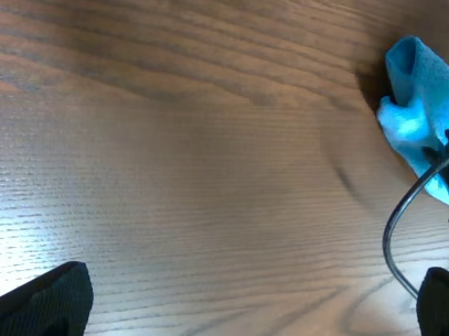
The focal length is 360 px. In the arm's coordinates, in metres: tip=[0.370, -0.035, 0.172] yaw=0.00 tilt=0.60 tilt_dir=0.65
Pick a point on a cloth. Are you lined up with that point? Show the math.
Cloth: pixel (429, 88)
Where the gripper would land if it went straight down: (127, 176)
Gap right in the image ≈ 0.252 m
Gap up in the image ≈ 0.071 m
Image right, in the arm's axes = (cos(yaw), sin(yaw)) = (cos(0.00), sin(0.00)) = (1.000, 0.000)
Image up, in the arm's axes = (-sin(yaw), cos(yaw)) = (0.000, 1.000)
Move = gap right × image right + gap up × image up = 0.252 × (1.000, 0.000) + 0.071 × (0.000, 1.000) = (0.252, 0.071) m
New position = tip + move = (0.370, -0.035) + (0.252, 0.071) = (0.622, 0.036) m
Distance to move = √(0.252² + 0.071²) = 0.262 m
Lined up (within 0.02 m)? 0.262 ≥ 0.02, so no
